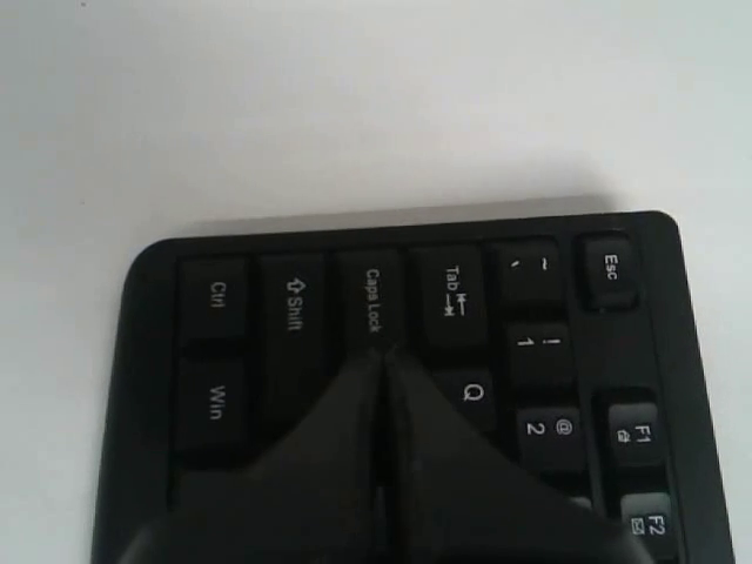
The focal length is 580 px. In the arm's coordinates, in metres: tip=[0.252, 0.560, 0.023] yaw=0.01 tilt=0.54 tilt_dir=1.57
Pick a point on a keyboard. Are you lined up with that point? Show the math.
Keyboard: pixel (214, 405)
Going straight down, the gripper lands at: (377, 409)
Error right in the image ≈ -0.038 m
Error up in the image ≈ 0.002 m
Image right, in the arm's axes = (cos(yaw), sin(yaw)) = (cos(0.01), sin(0.01)) = (1.000, 0.010)
Image up, in the arm's axes = (-sin(yaw), cos(yaw)) = (-0.010, 1.000)
Move = error right × image right + error up × image up = -0.038 × (1.000, 0.010) + 0.002 × (-0.010, 1.000) = (-0.038, 0.002) m
Goal = tip + move = (0.252, 0.560) + (-0.038, 0.002) = (0.214, 0.562) m
Distance to move = √((-0.038)² + 0.002²) = 0.038 m
Lined up (within 0.02 m)? 0.038 ≥ 0.02, so no
